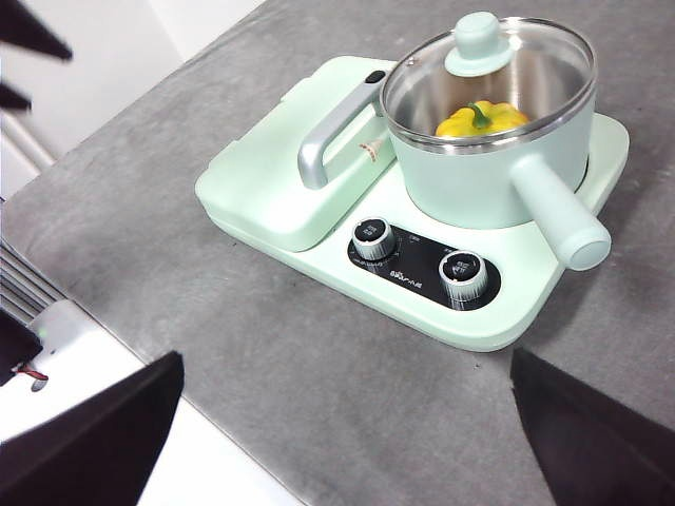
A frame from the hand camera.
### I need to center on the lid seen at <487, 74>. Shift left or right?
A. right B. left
A

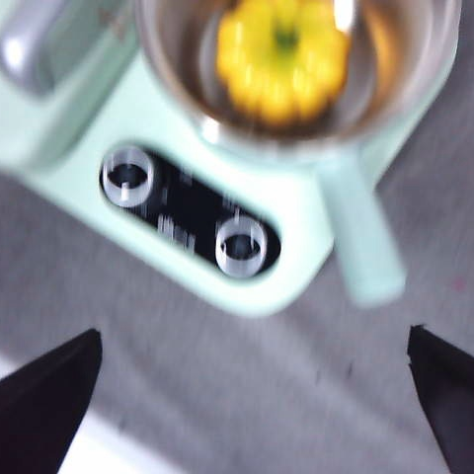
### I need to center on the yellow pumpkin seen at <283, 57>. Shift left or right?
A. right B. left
A

